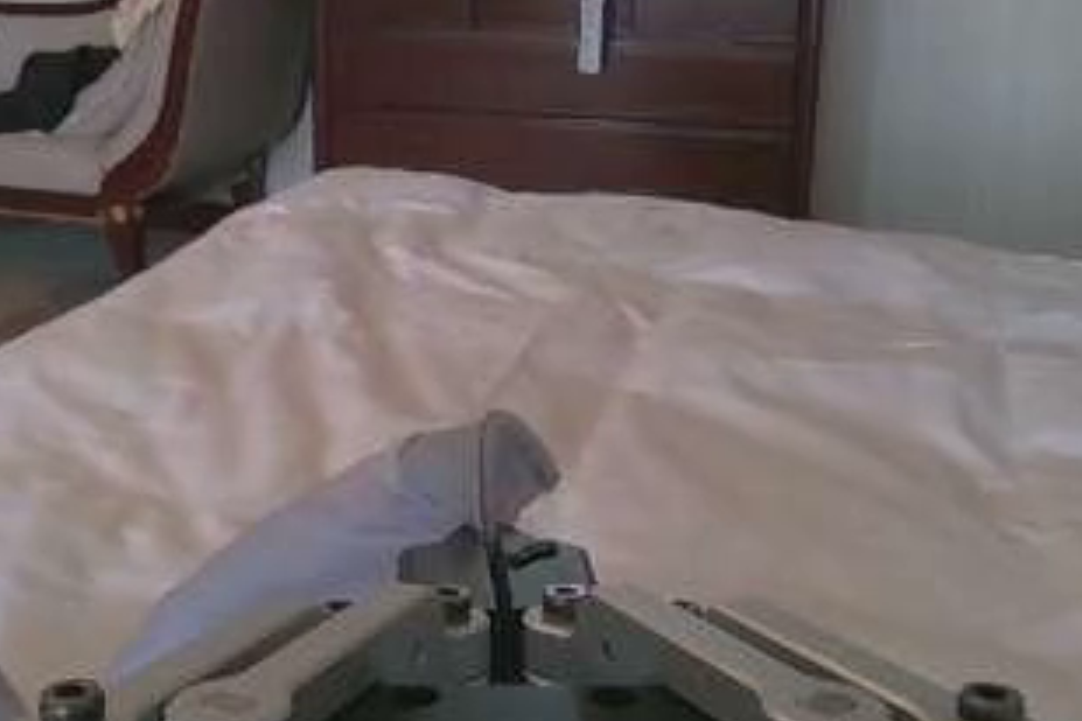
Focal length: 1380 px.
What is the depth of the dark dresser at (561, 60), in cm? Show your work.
Actual size ~ 113.6 cm
Edges: (319, 42), (815, 80)
Size in pixels = sqrt((815 - 319)**2 + (80 - 42)**2) = 497 px
Distance = focal length * actual size / size in pixels = 1380 * 113.6 / 497 = 315.4 cm
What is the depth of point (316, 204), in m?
1.577
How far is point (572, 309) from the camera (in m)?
1.222
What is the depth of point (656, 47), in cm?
301.9
